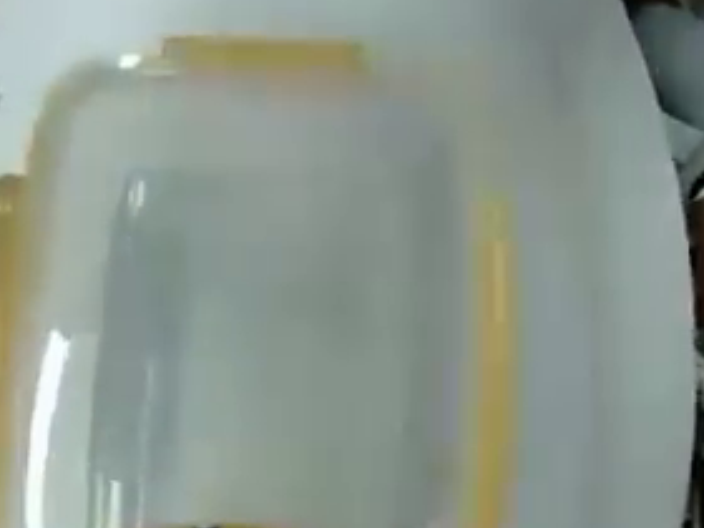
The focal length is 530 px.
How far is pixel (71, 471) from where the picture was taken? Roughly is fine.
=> 18 centimetres
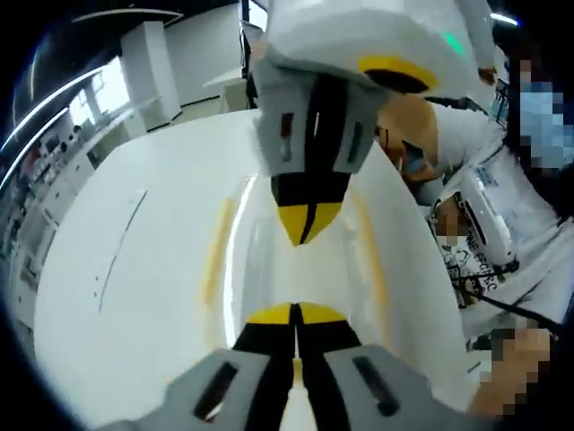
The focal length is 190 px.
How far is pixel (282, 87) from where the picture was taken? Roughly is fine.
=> 8 centimetres
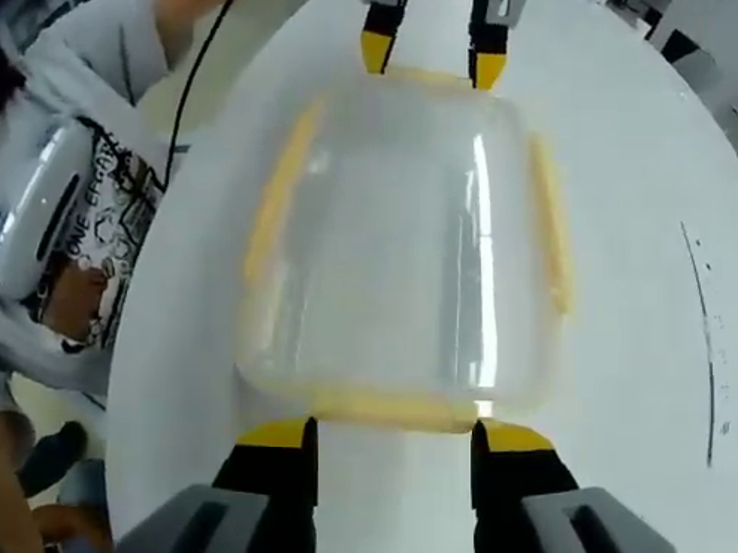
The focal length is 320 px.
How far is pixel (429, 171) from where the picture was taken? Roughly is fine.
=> 25 centimetres
